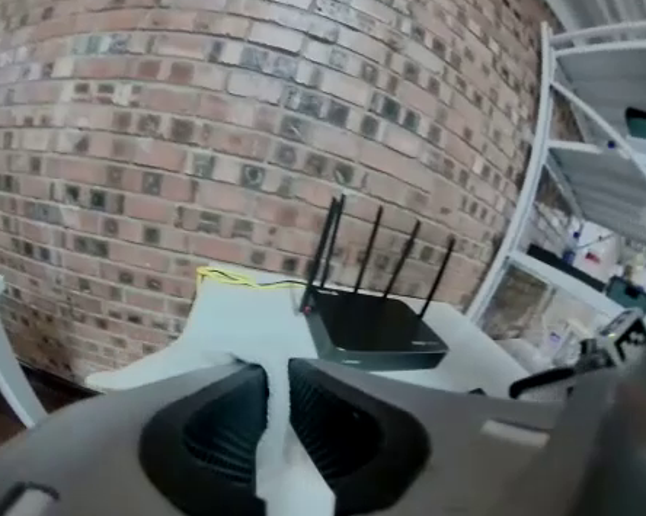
Input: What distance separates the spot at pixel (133, 269) from the spot at pixel (413, 393) (inches)? Number only.
Output: 23.3
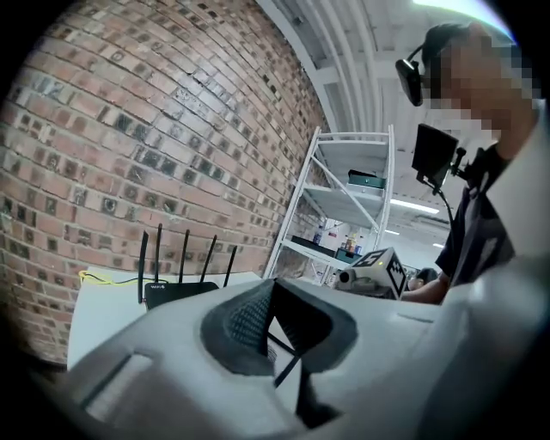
Input: What distance separates the spot at pixel (315, 271) from the spot at pixel (223, 186) (inches)? Number only.
Output: 61.8
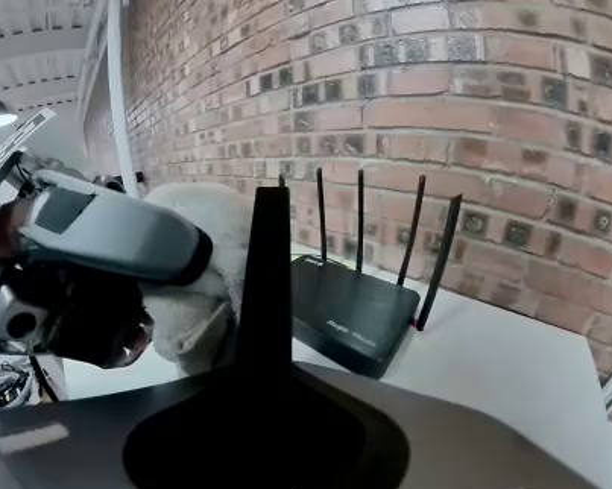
Input: What distance separates the spot at pixel (356, 333) from the spot at pixel (161, 227) (inches)? Number only.
Output: 10.9
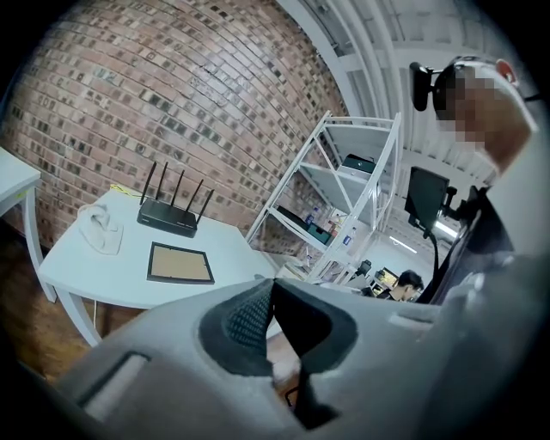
Input: What distance separates the spot at pixel (299, 132) from the spot at pixel (259, 254) (inches)? Number only.
Output: 42.6
